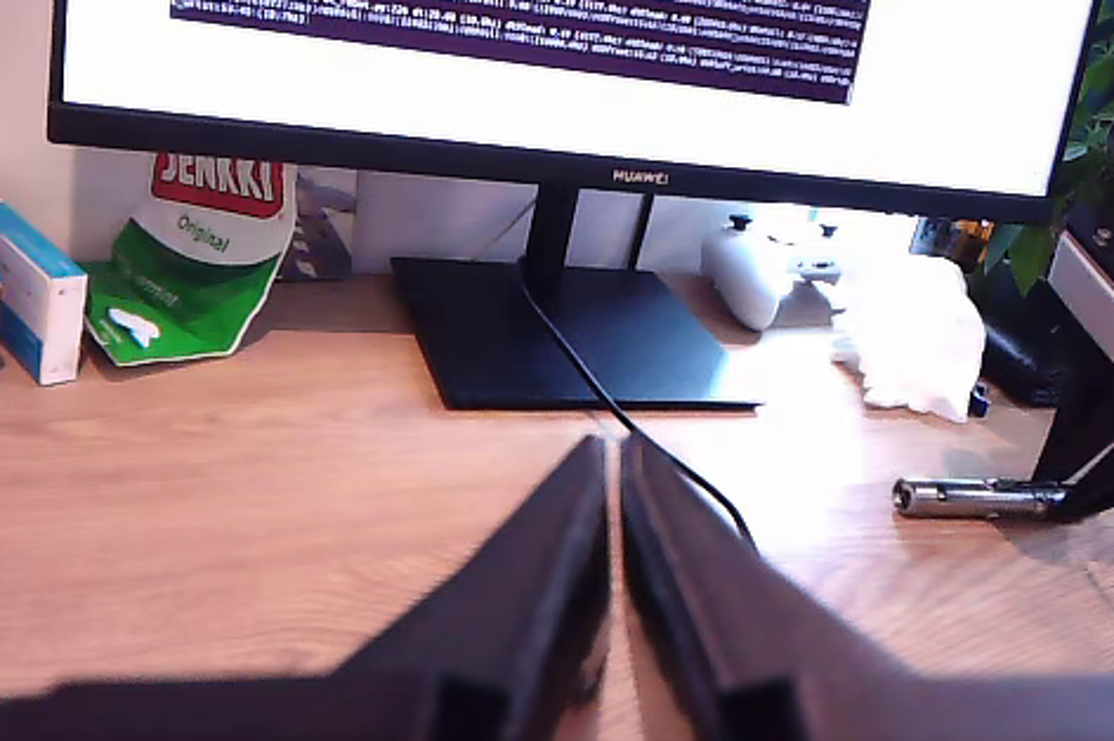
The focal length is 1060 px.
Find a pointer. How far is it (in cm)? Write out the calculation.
Location: (978, 494)
Endpoints: (893, 497), (1063, 497)
Size in the image = 1063 - 893 = 170 px
Physical size ~ 8.6 cm
Distance from the camera = focal length * physical size / size in the image = 1060 * 8.6 / 170 = 53.6 cm
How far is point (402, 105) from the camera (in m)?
0.507
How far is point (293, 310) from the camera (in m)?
0.608
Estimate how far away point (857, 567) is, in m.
0.471
